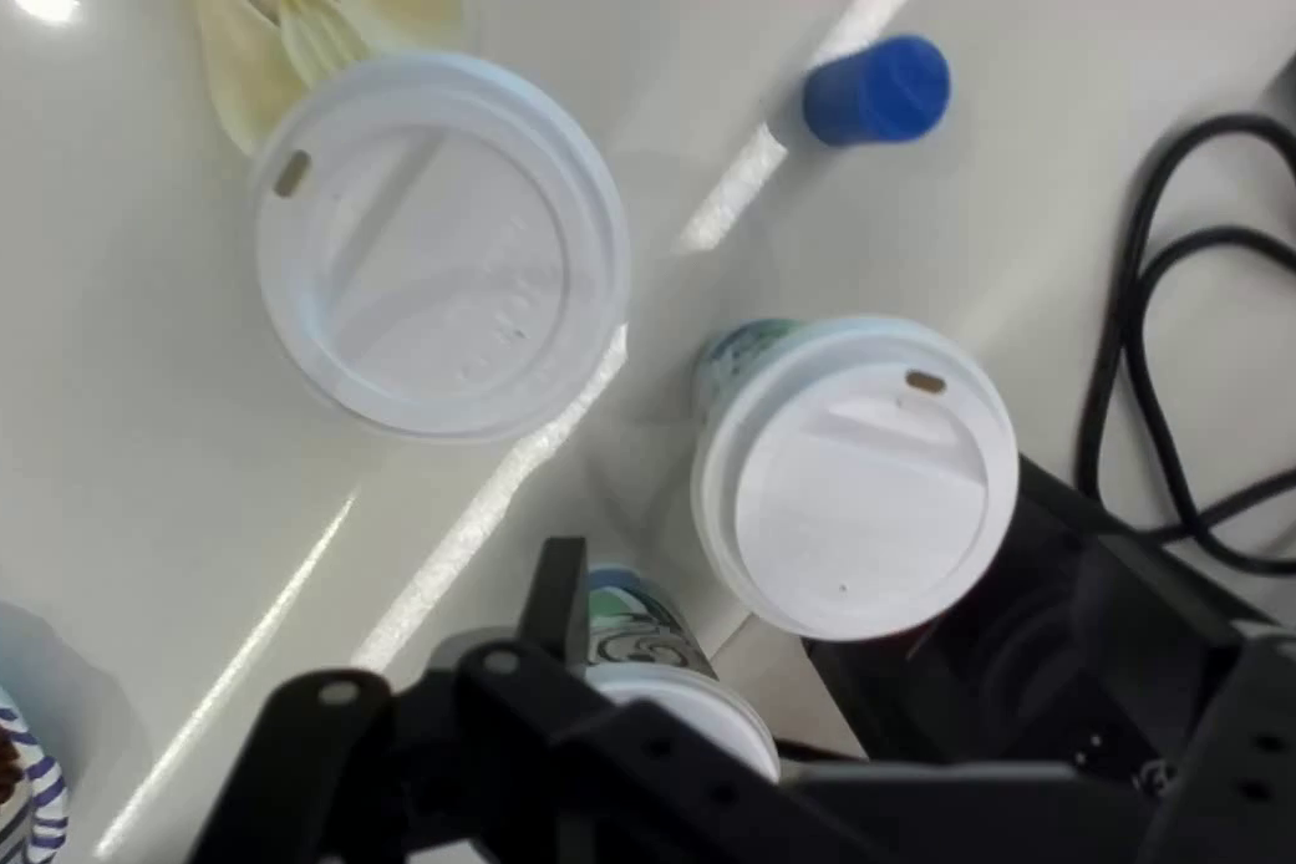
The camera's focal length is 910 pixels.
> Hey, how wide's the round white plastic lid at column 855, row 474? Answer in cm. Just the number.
8.3
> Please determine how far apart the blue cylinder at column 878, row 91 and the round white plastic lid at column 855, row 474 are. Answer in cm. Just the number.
11.9
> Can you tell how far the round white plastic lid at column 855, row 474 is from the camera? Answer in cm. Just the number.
23.5
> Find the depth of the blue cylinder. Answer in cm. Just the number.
27.0
